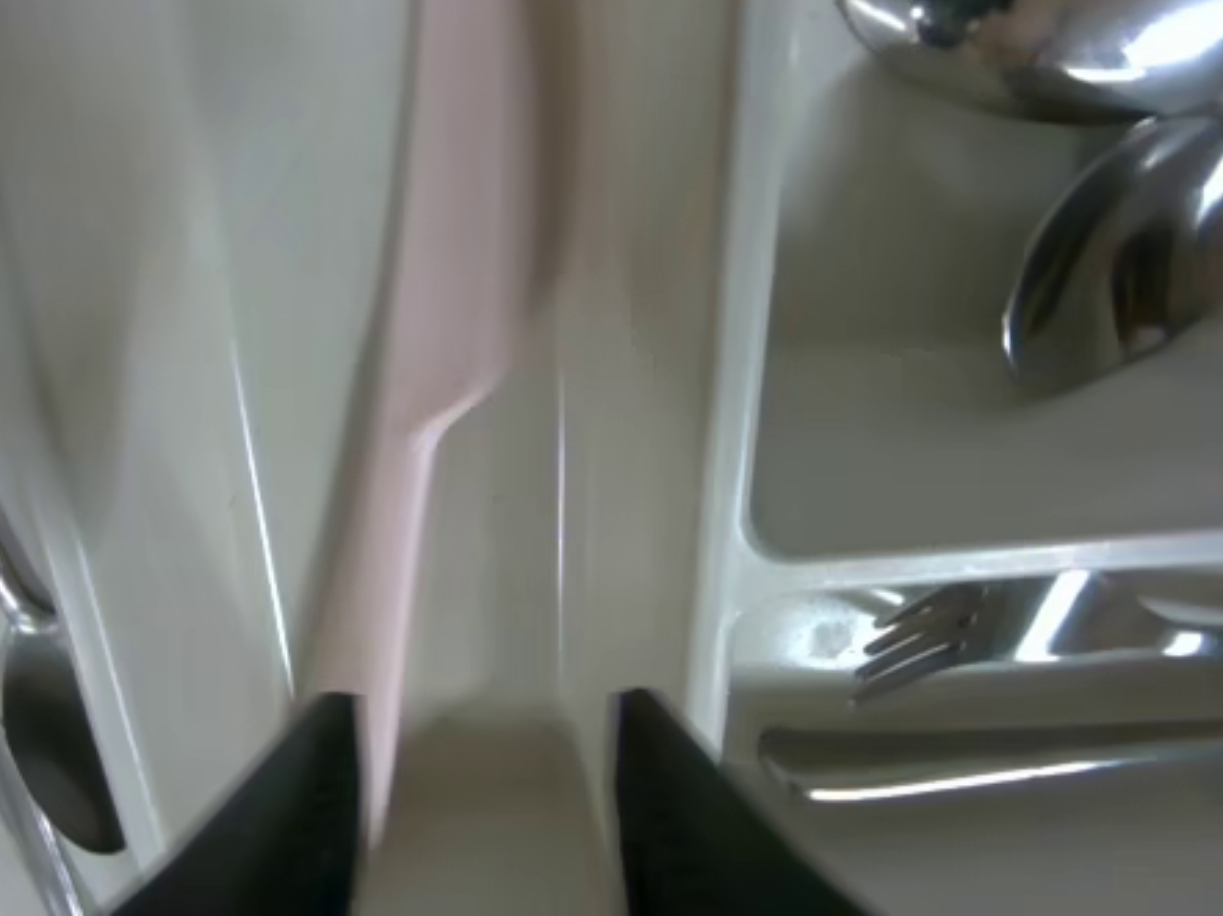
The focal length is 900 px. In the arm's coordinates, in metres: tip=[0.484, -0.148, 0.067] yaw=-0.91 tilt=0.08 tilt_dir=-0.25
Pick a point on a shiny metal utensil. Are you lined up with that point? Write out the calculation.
Shiny metal utensil: pixel (1074, 20)
Where the gripper would land: (463, 449)
Error right in the picture: about 0.092 m
Error up in the picture: about 0.071 m
Picture right, in the arm's axes = (cos(yaw), sin(yaw)) = (cos(-0.91), sin(-0.91)) = (0.614, -0.790)
Picture up, in the arm's axes = (-sin(yaw), cos(yaw)) = (0.790, 0.614)
Move = error right * picture right + error up * picture up = 0.092 * (0.614, -0.790) + 0.071 * (0.790, 0.614) = (0.113, -0.029) m
Target = tip + move = (0.484, -0.148) + (0.113, -0.029) = (0.597, -0.177) m
Distance to move = sqrt(0.113^2 + (-0.029)^2) = 0.117 m
Lined up (within 0.02 m)? 0.117 >= 0.02, so no
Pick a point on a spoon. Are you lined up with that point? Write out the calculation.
Spoon: pixel (1185, 211)
Where the gripper would land: (463, 449)
Error right in the picture: about 0.116 m
Error up in the picture: about 0.043 m
Picture right, in the arm's axes = (cos(yaw), sin(yaw)) = (cos(-0.91), sin(-0.91)) = (0.614, -0.790)
Picture up, in the arm's axes = (-sin(yaw), cos(yaw)) = (0.790, 0.614)
Move = error right * picture right + error up * picture up = 0.116 * (0.614, -0.790) + 0.043 * (0.790, 0.614) = (0.105, -0.065) m
Target = tip + move = (0.484, -0.148) + (0.105, -0.065) = (0.589, -0.213) m
Distance to move = sqrt(0.105^2 + (-0.065)^2) = 0.123 m
Lined up (within 0.02 m)? 0.123 >= 0.02, so no
